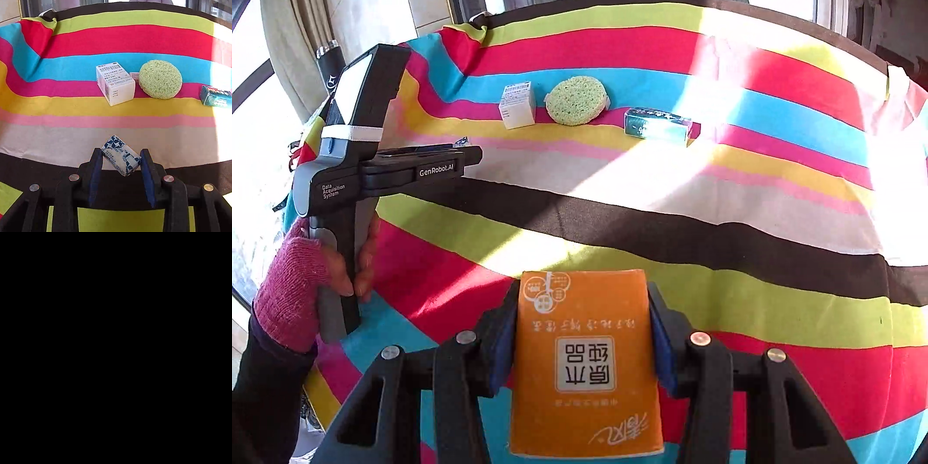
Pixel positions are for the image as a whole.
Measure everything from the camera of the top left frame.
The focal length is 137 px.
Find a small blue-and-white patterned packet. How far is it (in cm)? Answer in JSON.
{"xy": [121, 156], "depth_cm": 11.2}
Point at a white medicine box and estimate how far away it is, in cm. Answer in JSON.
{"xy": [115, 84], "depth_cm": 18.9}
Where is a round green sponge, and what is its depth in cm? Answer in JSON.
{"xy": [160, 79], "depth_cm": 22.3}
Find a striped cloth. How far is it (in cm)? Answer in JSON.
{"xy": [34, 101], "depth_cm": 22.7}
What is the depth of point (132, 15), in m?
0.236
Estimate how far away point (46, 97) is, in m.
0.234
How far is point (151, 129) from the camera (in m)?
0.175
